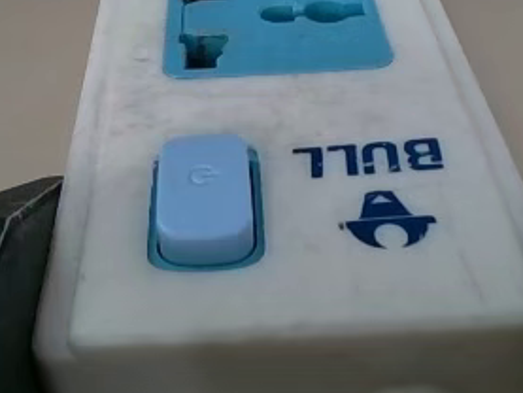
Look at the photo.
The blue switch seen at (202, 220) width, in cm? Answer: 1.1 cm.
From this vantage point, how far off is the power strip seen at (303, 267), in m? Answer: 0.074 m.
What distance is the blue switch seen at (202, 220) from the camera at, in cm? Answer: 7.6 cm.
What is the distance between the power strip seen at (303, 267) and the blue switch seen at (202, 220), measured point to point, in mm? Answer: 11 mm.
